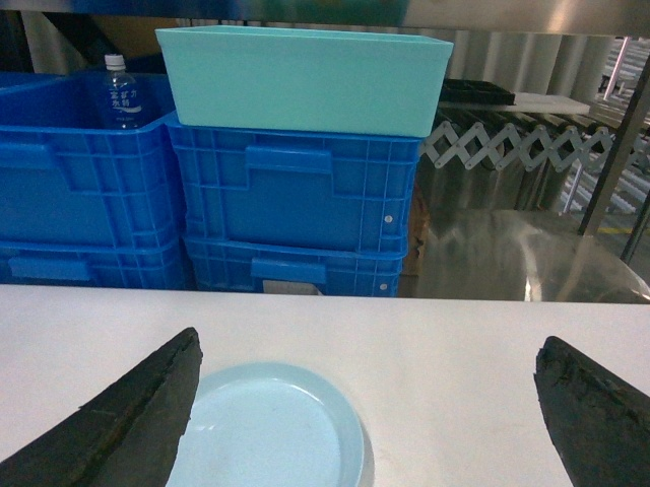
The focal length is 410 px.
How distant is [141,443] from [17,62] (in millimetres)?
1405

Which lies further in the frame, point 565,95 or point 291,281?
point 565,95

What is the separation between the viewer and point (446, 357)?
461 millimetres

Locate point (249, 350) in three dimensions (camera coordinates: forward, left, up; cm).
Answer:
(45.7, 9.1, -11.0)

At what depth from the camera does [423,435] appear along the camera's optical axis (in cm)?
36.9

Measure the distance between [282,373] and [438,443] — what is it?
16.2cm

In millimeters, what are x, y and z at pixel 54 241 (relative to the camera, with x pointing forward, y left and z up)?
(534, 363, 14)

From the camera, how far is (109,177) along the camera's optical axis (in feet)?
1.590

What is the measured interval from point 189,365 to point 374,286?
1.638 ft

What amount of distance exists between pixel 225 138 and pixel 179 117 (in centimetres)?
5.8

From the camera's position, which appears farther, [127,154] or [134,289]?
[134,289]

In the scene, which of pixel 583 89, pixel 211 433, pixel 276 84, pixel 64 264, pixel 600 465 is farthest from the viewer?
pixel 583 89

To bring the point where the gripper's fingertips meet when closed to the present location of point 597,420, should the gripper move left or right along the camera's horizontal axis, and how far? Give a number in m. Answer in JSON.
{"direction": "right", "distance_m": 0.044}

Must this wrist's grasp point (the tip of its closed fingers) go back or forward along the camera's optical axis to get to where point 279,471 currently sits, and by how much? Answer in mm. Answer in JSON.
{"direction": "forward", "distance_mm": 232}

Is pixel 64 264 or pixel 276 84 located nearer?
pixel 276 84

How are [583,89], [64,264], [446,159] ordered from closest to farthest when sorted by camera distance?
[64,264] < [446,159] < [583,89]

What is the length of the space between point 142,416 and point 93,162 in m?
0.485

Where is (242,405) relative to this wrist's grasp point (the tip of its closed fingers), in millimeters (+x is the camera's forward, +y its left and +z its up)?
(288, 93, -123)

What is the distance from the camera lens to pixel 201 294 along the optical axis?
1.770 ft

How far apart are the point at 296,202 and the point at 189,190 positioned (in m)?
0.142

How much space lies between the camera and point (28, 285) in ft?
1.785

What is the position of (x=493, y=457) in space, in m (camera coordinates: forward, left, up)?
(0.355, -0.143, -0.180)

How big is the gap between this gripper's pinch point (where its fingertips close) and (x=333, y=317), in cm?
41.8

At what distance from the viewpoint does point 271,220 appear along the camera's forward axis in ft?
1.789

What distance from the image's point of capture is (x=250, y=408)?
0.387 metres

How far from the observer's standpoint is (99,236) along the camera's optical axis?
0.528m

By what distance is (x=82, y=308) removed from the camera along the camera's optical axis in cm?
50.5
